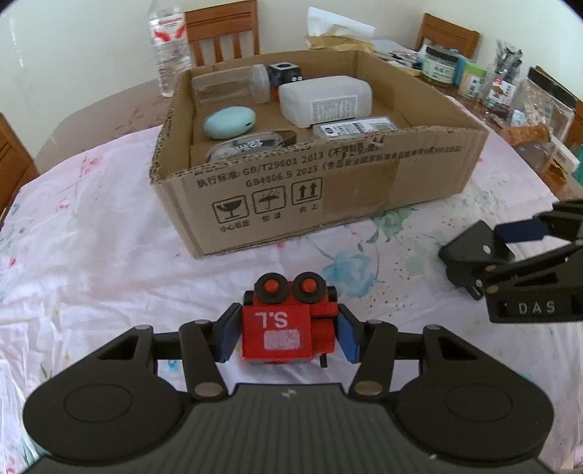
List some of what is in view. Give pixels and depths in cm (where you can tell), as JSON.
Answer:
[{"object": "open cardboard box", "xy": [328, 190], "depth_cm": 17.1}, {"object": "water bottle", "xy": [169, 47]}, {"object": "red wooden toy train", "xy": [280, 328], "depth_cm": 13.0}]

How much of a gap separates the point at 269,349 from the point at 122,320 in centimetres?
11.3

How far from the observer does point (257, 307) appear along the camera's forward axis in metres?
0.13

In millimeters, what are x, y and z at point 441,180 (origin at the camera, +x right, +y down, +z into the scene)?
(125, -53, 193)

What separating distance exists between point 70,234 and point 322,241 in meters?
0.24

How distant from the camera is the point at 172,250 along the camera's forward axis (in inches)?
7.72

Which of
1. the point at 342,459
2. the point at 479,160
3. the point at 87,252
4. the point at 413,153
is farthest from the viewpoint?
the point at 479,160

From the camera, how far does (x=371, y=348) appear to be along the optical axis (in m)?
0.08

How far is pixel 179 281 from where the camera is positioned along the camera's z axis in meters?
0.18

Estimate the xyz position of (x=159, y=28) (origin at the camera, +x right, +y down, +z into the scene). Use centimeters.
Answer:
(-20.2, -33.9, 28.6)

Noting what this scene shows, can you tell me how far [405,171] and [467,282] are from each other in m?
0.09

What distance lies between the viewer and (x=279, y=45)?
3.346ft

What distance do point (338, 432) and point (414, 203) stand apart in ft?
0.67

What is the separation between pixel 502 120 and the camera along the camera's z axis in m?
0.35

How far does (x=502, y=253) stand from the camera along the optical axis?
0.17 m

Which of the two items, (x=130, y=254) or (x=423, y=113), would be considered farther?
(x=423, y=113)

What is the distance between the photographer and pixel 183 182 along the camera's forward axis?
0.438 feet

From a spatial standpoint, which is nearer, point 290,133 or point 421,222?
point 421,222
